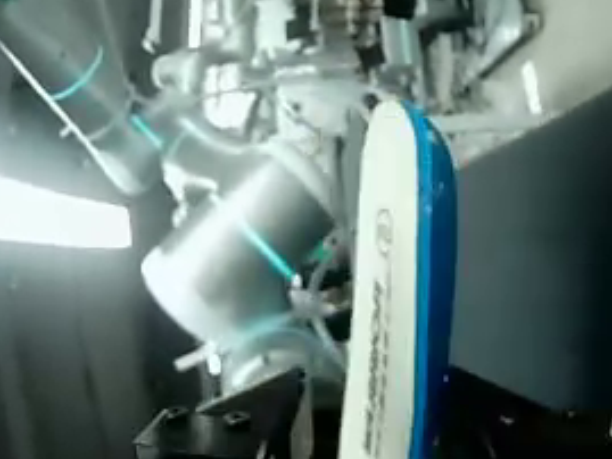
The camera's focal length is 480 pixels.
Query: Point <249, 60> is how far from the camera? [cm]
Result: 179.5 centimetres.
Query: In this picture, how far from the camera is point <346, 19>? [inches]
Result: 144.9 inches.
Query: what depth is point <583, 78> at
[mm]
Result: 1283 millimetres.
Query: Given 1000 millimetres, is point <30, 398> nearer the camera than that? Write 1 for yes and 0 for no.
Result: 0
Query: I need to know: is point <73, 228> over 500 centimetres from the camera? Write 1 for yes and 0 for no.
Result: 0
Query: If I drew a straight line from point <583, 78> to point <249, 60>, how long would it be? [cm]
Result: 122.7 centimetres.
